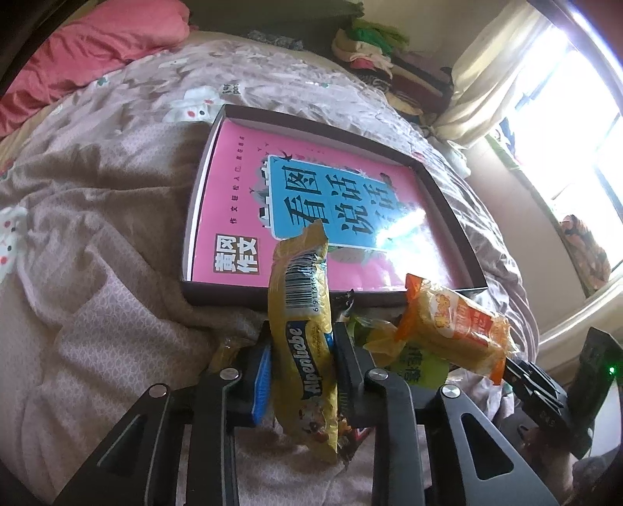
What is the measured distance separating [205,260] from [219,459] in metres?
0.130

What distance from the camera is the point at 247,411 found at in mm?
64

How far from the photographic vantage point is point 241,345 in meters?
0.122

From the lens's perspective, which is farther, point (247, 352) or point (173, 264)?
point (173, 264)

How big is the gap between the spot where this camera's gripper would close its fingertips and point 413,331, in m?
0.069

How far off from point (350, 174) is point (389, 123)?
441mm

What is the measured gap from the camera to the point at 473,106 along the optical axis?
1.091m

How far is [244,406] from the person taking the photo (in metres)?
0.066

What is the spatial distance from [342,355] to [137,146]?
8.83 inches

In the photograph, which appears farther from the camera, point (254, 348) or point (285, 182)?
point (285, 182)

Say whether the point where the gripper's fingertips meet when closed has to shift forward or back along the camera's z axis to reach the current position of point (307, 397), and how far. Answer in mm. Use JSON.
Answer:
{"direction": "back", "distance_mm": 39}

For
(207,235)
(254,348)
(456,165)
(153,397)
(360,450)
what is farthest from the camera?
(456,165)

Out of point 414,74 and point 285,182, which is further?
point 414,74

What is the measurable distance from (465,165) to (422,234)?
1.416 m

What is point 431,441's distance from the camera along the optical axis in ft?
0.179

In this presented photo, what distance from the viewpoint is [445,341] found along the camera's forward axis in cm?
13.2

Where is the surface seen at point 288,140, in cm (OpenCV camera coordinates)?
(-2.3, -15.3, 26.3)

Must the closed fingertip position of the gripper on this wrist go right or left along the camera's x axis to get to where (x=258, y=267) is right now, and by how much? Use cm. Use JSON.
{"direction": "left", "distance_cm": 3.4}

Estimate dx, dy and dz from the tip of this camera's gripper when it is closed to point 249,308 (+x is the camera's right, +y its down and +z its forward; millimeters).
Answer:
(-34, -11, 6)

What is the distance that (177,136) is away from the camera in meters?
0.187

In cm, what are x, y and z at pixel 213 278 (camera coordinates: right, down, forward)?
(-6.0, 0.7, 14.9)

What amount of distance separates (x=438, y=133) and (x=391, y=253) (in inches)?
64.38

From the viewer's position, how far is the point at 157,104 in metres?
0.212

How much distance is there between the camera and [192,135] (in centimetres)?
20.1

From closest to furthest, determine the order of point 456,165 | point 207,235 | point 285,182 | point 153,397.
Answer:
point 153,397, point 207,235, point 285,182, point 456,165

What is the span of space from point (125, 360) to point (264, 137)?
0.259 meters

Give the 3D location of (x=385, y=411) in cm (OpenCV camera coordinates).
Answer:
(2.4, 4.4, 6.0)
